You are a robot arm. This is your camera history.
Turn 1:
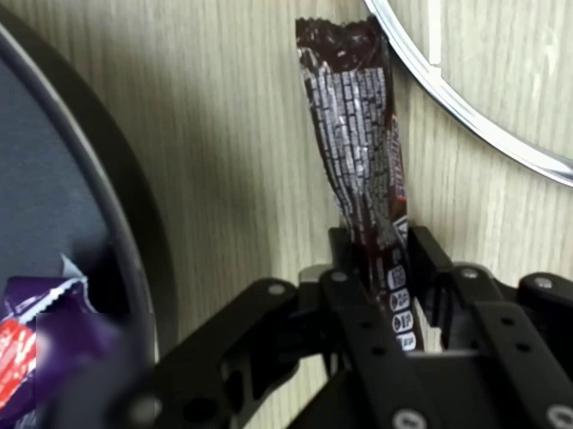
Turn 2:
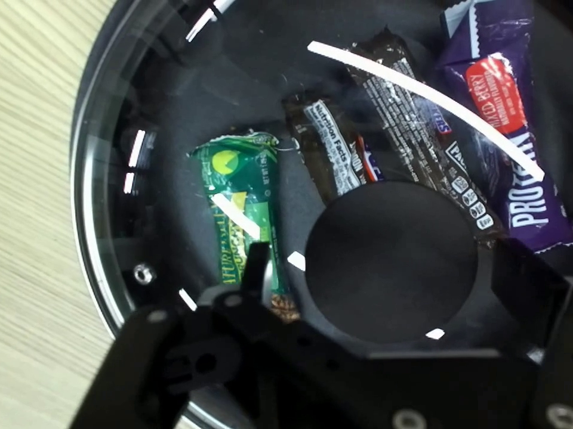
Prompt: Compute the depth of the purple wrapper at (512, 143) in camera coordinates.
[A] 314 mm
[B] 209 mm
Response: B

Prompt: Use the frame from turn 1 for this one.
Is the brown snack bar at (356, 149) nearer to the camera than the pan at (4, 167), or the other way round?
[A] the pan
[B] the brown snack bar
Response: B

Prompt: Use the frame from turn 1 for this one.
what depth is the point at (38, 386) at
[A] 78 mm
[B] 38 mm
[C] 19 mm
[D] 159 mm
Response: D

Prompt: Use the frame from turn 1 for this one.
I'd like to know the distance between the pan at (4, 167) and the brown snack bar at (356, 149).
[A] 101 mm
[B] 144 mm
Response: B

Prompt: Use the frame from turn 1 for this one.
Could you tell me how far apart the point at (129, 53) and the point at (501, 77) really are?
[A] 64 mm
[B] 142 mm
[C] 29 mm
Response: B

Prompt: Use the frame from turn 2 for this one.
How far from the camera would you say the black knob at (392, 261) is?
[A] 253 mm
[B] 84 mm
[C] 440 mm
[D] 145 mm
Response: D

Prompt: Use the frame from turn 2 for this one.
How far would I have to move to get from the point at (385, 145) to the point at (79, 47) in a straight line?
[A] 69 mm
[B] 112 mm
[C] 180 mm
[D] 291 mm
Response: C

